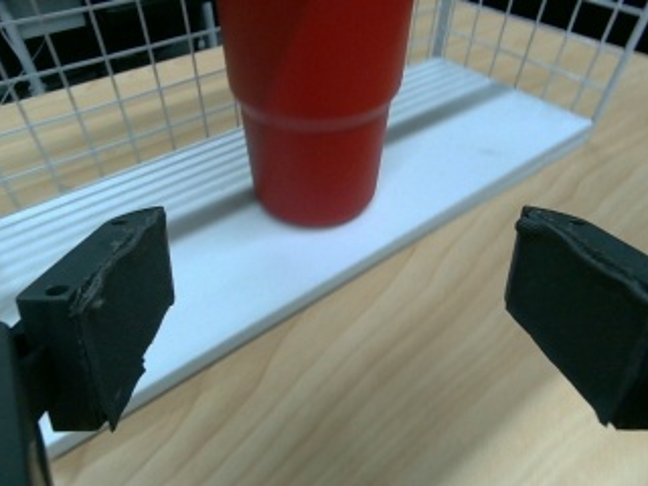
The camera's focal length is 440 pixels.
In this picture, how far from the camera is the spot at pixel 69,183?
~29.8 cm
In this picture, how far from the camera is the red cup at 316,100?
~18.6 cm
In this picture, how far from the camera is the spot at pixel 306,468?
~17.2 cm
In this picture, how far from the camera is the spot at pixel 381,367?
~20.3 cm
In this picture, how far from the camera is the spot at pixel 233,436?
~17.9 cm
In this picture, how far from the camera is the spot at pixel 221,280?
~22.2 cm
